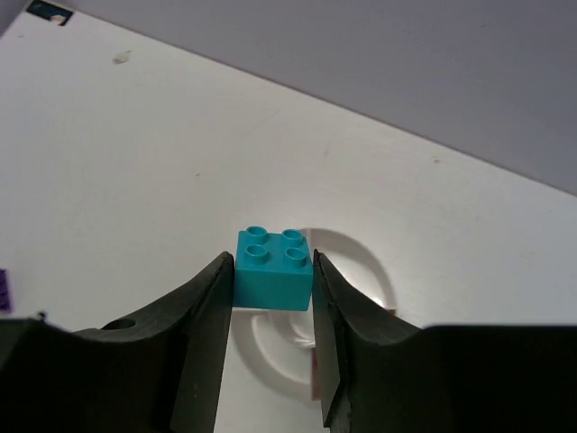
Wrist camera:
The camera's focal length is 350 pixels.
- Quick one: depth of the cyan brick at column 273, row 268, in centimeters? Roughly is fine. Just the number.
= 14
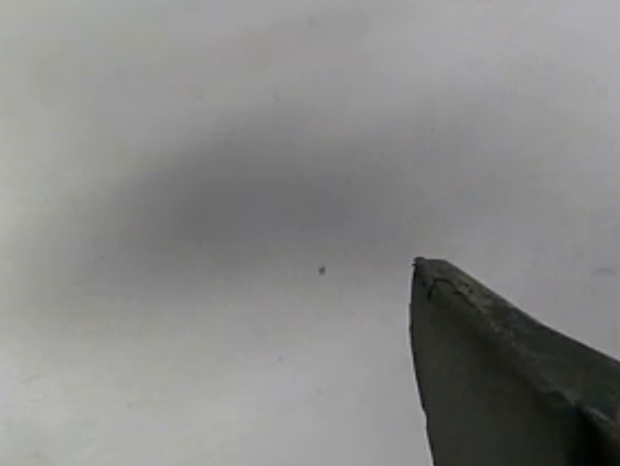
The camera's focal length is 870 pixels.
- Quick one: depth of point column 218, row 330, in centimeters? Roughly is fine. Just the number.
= 34
